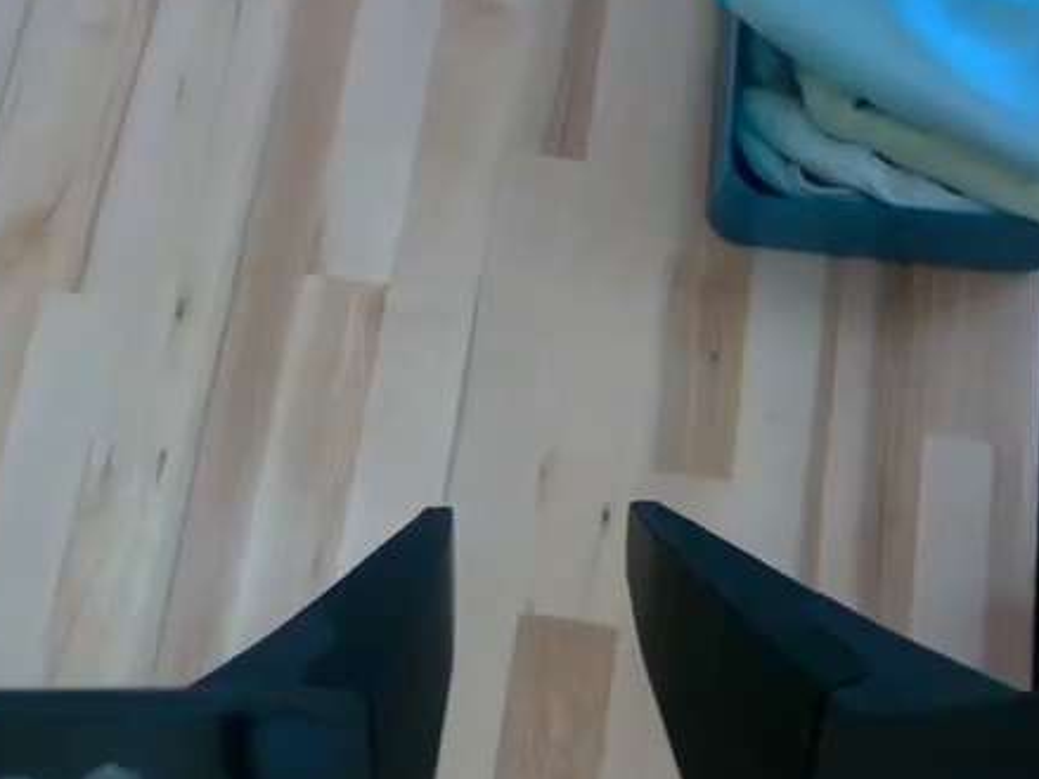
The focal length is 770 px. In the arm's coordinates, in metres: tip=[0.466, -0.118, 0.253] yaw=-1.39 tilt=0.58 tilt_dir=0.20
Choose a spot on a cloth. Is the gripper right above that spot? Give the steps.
Cloth: pixel (988, 53)
Spot straight below the gripper: (498, 573)
Error right in the picture ≈ 0.182 m
Error up in the picture ≈ 0.185 m
Picture right, in the arm's axes = (cos(yaw), sin(yaw)) = (cos(-1.39), sin(-1.39)) = (0.180, -0.984)
Picture up, in the arm's axes = (-sin(yaw), cos(yaw)) = (0.984, 0.180)
Move = error right × picture right + error up × picture up = 0.182 × (0.180, -0.984) + 0.185 × (0.984, 0.180) = (0.215, -0.146) m
Target = tip + move = (0.466, -0.118) + (0.215, -0.146) = (0.681, -0.264) m
Length of the move = √(0.215² + (-0.146)²) = 0.260 m
Lined up (within 0.02 m)? 0.260 ≥ 0.02, so no
